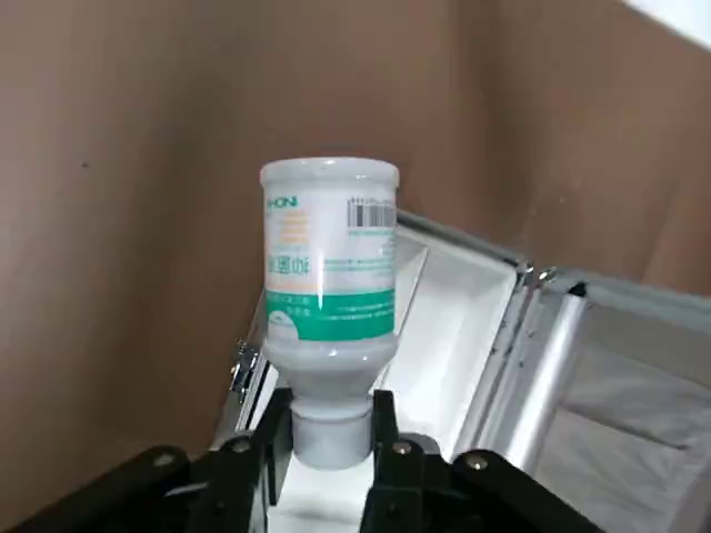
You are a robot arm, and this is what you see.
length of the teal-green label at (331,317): 4 cm
